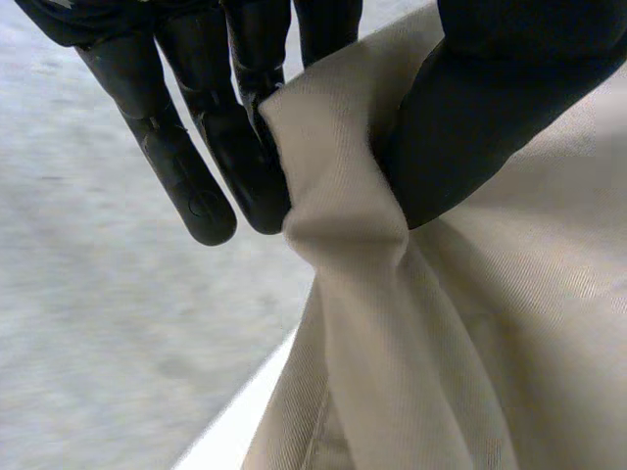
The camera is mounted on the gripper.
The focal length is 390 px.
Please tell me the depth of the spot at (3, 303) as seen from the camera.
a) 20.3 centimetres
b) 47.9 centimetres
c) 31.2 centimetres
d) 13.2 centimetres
b) 47.9 centimetres
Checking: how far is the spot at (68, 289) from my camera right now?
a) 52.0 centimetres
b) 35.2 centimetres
a) 52.0 centimetres
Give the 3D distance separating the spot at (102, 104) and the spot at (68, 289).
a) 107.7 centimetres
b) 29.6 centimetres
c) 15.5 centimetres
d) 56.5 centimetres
b) 29.6 centimetres
